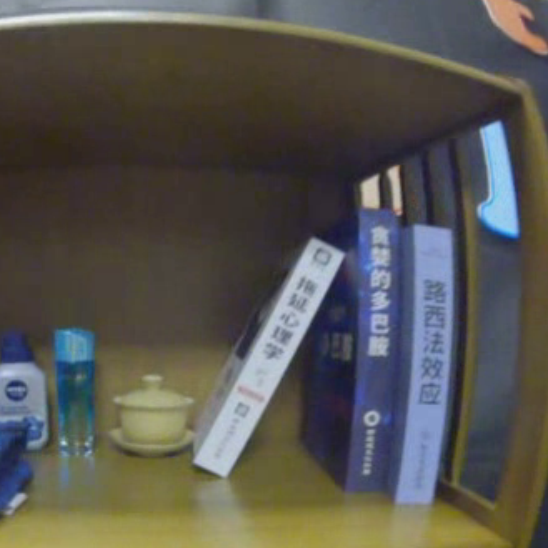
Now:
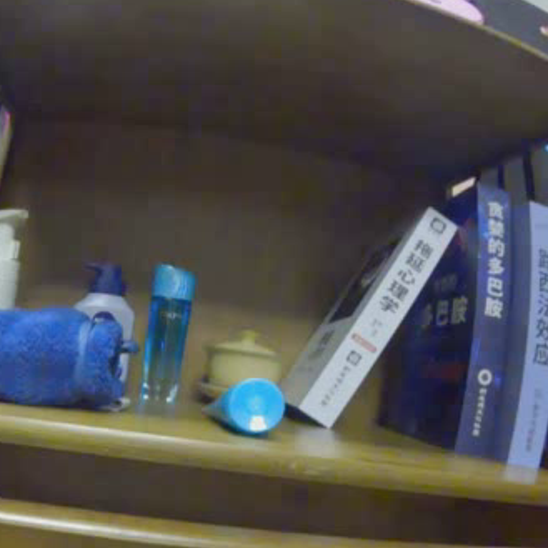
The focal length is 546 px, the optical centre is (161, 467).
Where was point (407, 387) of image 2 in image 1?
[314, 406]
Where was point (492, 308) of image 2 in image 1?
[376, 347]
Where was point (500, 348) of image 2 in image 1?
[387, 387]
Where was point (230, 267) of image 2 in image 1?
[135, 298]
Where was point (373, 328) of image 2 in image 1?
[259, 378]
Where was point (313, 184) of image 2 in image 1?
[211, 202]
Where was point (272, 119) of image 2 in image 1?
[152, 147]
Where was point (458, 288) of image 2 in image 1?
[346, 323]
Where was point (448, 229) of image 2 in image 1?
[334, 258]
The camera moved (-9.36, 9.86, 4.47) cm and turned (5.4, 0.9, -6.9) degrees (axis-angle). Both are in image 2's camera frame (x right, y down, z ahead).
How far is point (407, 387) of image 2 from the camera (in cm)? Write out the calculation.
Match in image 1: (314, 406)
Lens distortion: too large to triangulate
Depth: about 51.5 cm
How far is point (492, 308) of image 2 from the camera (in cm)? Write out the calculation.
Match in image 1: (376, 347)
Lens distortion: too large to triangulate
Depth: about 37.1 cm
